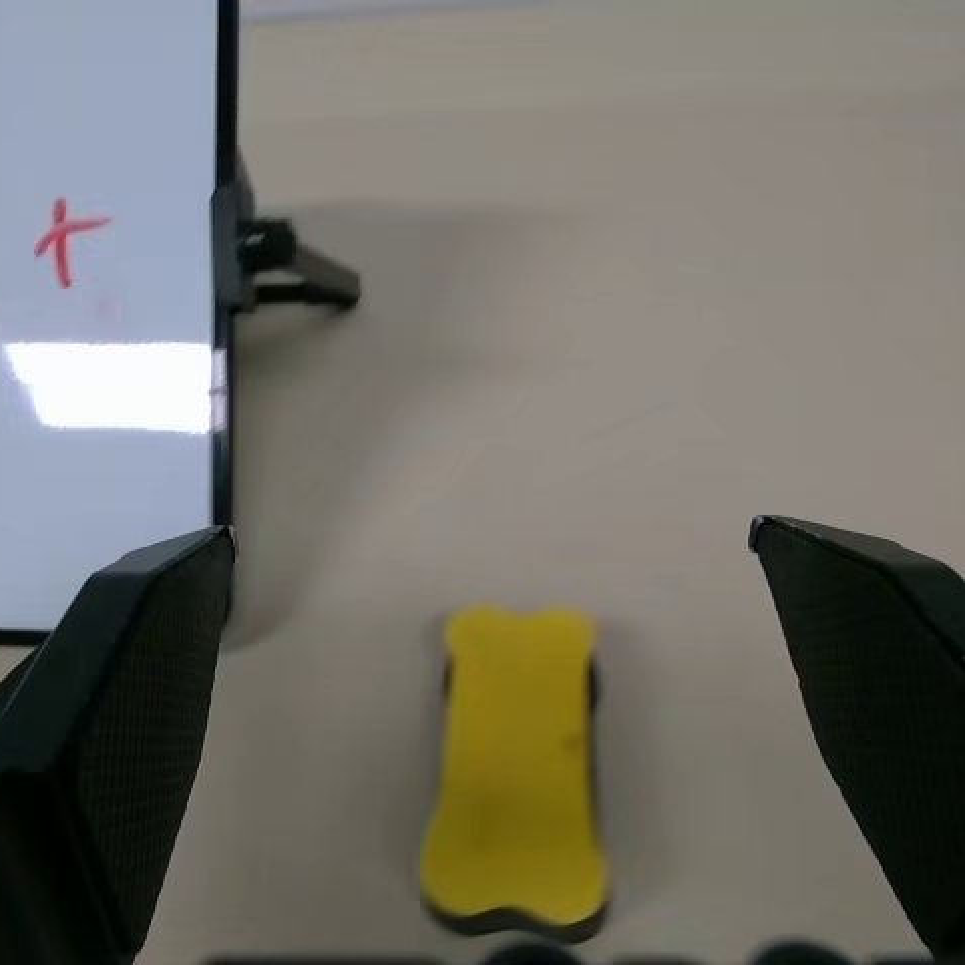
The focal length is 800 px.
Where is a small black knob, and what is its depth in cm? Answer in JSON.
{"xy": [284, 258], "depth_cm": 22.2}
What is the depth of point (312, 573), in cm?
25.0
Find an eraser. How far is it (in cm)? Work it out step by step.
Location: (515, 768)
Endpoints: (515, 612), (515, 927)
Apparent span = 927 - 612 = 315 px
Physical span ≈ 7.5 cm
Distance from the camera = focal length · physical span / apparent span = 800 · 7.5 / 315 = 19.0 cm
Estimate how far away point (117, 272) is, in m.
0.218
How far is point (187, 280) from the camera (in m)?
0.216
